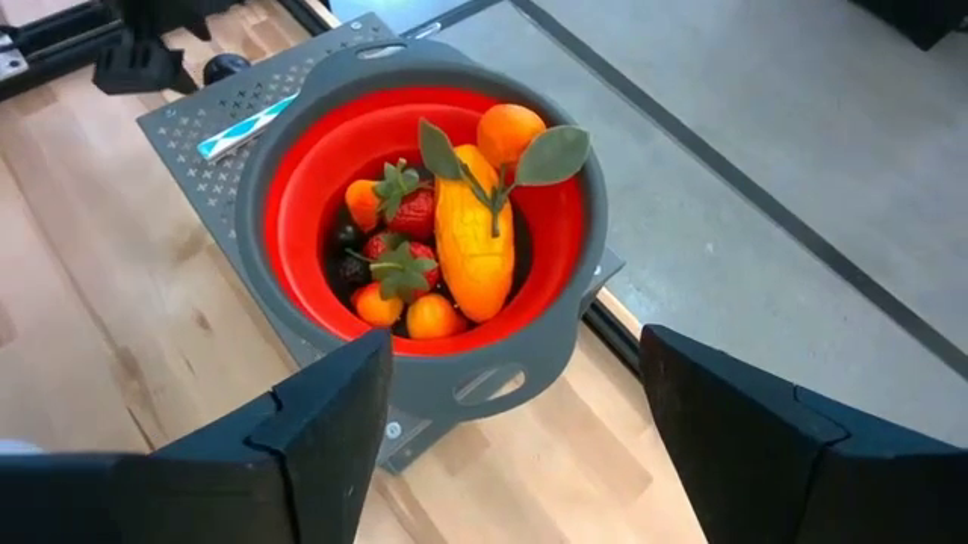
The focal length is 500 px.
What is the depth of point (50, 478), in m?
0.03
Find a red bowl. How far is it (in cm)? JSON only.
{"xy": [360, 136], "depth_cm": 32.1}
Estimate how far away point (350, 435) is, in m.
0.08
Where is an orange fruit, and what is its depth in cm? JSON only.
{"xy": [508, 127], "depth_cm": 28.2}
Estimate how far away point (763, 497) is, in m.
0.07
